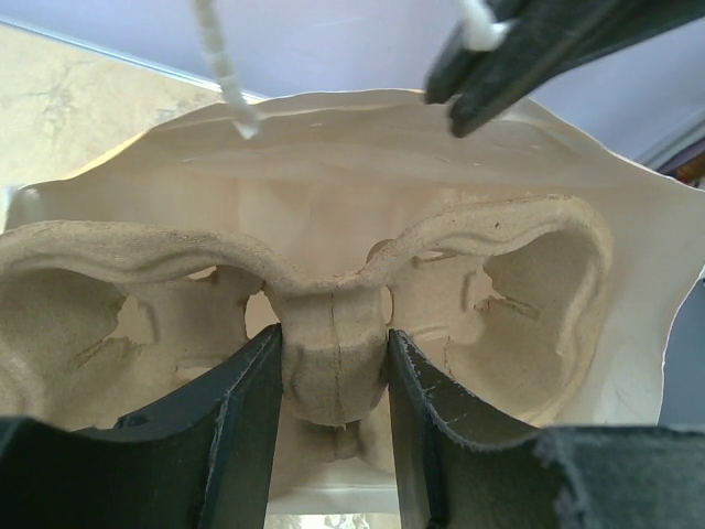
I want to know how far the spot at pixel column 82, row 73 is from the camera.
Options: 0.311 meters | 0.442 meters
0.442 meters
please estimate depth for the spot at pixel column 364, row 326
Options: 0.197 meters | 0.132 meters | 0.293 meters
0.132 meters
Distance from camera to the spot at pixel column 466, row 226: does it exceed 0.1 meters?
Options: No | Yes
Yes
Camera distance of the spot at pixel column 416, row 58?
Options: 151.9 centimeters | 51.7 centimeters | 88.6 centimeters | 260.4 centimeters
51.7 centimeters
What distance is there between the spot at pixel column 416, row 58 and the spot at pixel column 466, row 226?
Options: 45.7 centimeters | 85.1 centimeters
45.7 centimeters
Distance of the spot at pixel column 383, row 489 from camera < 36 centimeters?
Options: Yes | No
Yes
